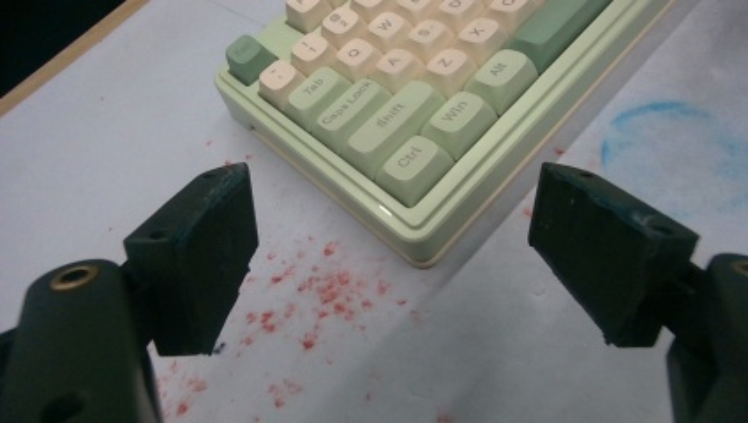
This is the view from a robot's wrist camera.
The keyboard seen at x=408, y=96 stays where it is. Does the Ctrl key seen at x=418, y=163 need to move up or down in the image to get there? up
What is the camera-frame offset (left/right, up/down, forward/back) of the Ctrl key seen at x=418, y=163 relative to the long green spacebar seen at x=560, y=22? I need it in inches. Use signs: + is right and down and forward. -2.1, +2.1, -0.5
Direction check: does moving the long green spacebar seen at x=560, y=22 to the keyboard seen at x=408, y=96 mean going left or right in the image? left
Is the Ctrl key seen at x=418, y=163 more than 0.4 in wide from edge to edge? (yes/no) Yes
